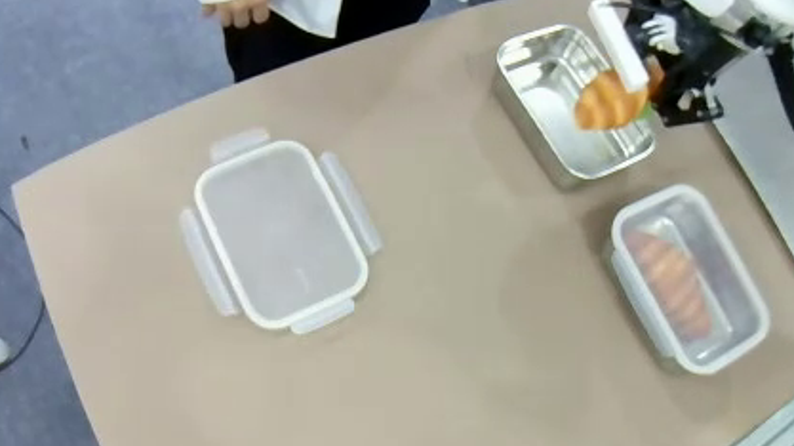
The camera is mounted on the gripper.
How wide is the lid at (290,254), so I know how far to open the claw? (in centimeters) Roughly is fine. Say it as you would aloud.
thirteen centimetres
Tell me the distance from the camera to the lid at (290,254). (in centimeters) Roughly is fine. Say it as you would aloud.
sixty-eight centimetres
How far off is the container at (674,212) from whoever took this picture? (in centimeters) Roughly is fine. Say it as you would aloud.
seventy-three centimetres
